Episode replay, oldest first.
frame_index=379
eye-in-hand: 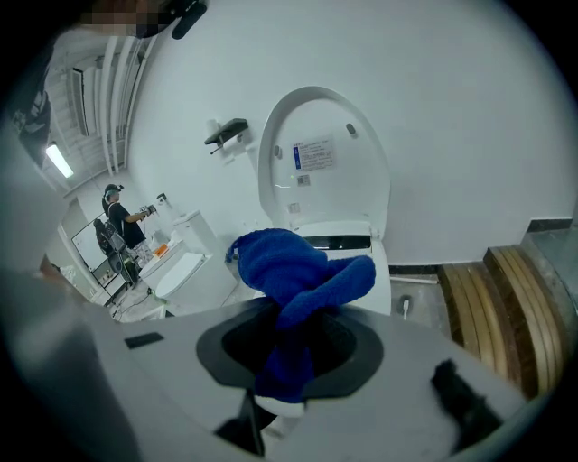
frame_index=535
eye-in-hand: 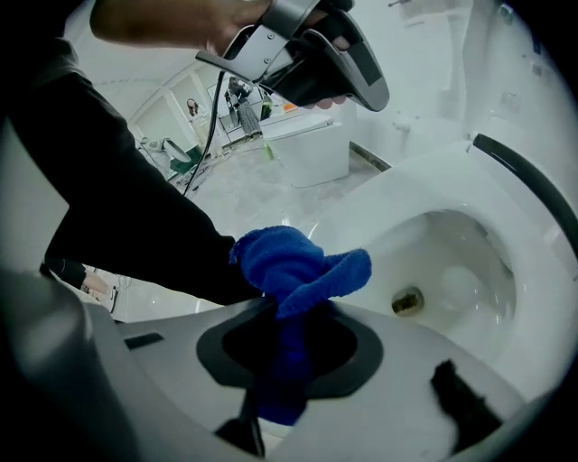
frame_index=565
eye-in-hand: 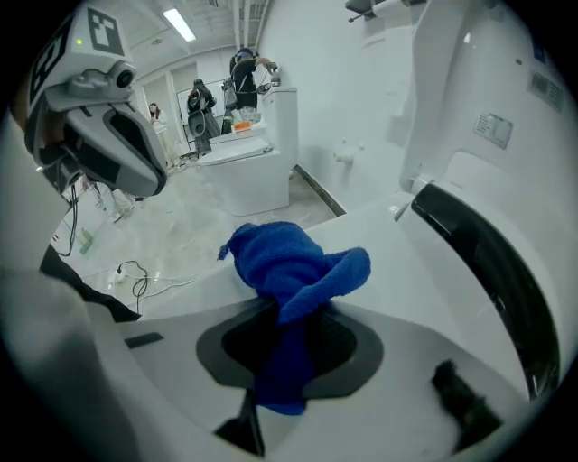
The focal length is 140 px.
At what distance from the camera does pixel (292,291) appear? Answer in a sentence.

Pixel (292,291) appears at a camera distance of 3.6 inches.

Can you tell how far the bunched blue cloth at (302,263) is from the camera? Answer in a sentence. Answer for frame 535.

The distance from the camera to the bunched blue cloth at (302,263) is 4.0 inches.

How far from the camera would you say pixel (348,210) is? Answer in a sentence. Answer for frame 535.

The z-distance from the camera to pixel (348,210) is 6.9 inches.

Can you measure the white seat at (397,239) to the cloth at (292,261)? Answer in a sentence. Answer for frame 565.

The direct distance between the white seat at (397,239) and the cloth at (292,261) works out to 4.4 inches.

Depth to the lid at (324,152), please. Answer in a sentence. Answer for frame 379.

The depth of the lid at (324,152) is 16.1 inches.

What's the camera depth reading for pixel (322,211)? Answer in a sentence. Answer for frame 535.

The range from the camera to pixel (322,211) is 32.6 inches.

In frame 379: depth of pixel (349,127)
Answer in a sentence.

Pixel (349,127) sits 13.2 inches from the camera.

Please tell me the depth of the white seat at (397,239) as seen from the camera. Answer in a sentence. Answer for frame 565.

The camera sees the white seat at (397,239) at a depth of 4.7 inches.

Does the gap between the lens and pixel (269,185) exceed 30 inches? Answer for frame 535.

Yes

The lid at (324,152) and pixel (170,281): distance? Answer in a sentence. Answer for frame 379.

Measured point to point, the lid at (324,152) and pixel (170,281) are 47.0 inches apart.

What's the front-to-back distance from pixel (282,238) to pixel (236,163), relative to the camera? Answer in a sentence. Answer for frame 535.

The depth gap between pixel (282,238) and the farther pixel (236,163) is 70.0 inches.

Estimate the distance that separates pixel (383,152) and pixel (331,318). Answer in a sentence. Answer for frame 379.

Taking depth into account, pixel (383,152) and pixel (331,318) are 15.6 inches apart.

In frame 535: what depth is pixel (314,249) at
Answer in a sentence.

The distance from the camera to pixel (314,249) is 4.2 inches.

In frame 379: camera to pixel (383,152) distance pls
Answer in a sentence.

From where the picture was taken, pixel (383,152) is about 11.3 inches away.

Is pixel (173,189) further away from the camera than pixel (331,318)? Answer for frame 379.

Yes

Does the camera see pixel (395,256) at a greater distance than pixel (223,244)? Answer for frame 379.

No

